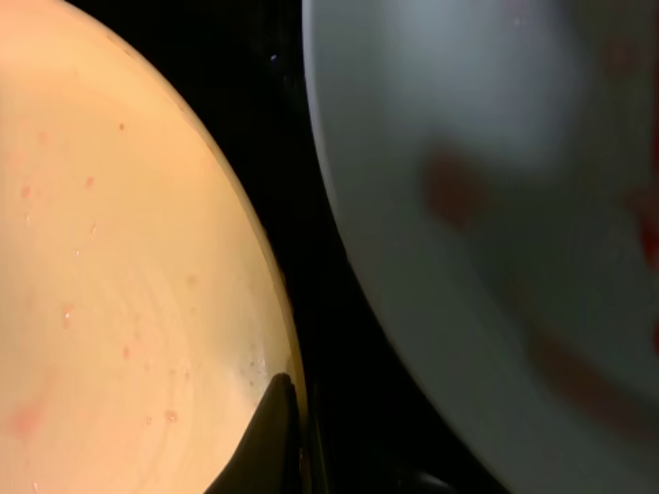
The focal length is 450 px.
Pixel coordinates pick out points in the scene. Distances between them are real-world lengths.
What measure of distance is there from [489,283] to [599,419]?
0.029m

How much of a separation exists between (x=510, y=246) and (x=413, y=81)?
1.30 inches

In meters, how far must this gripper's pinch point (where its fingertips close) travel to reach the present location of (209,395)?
0.023

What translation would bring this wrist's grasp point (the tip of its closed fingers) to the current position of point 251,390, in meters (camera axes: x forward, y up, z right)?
(0.008, 0.001, -0.009)

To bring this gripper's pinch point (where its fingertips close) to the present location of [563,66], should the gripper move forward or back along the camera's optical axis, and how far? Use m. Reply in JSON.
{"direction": "back", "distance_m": 0.022}

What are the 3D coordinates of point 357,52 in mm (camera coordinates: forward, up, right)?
(69, 30, 4)

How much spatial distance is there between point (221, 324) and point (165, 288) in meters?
0.017

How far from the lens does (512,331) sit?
0.267 feet

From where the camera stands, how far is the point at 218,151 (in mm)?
95

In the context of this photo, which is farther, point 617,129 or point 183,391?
point 183,391

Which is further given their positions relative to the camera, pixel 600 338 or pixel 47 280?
pixel 47 280

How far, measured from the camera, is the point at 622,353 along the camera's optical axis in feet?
0.261

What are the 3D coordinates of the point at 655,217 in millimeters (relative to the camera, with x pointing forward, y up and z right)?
(75, 5, 52)

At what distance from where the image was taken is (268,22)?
0.299 ft

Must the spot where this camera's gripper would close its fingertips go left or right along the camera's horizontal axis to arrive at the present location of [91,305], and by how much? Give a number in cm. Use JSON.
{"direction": "left", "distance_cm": 5.3}

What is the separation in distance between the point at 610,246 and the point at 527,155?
0.020m

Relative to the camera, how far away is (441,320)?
0.263 feet

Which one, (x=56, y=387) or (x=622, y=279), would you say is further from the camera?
(x=56, y=387)

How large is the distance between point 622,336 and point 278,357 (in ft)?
0.211

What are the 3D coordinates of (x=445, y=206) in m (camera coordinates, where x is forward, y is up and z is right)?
(0.078, 0.007, 0.020)

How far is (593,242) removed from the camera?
7.8 centimetres

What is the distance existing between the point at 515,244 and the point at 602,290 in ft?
0.051

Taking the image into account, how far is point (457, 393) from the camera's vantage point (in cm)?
8.0

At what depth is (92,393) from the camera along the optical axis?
11.5 cm

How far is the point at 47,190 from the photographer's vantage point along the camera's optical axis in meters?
0.109
